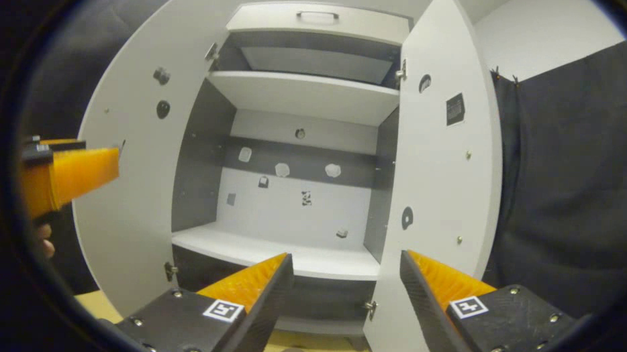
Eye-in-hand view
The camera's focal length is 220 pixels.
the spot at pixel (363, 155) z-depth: 68.4 cm
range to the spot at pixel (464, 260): 15.0 cm
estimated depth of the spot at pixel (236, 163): 70.4 cm
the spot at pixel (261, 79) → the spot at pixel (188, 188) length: 36.1 cm
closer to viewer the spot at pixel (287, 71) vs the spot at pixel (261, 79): the spot at pixel (261, 79)
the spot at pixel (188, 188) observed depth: 50.1 cm
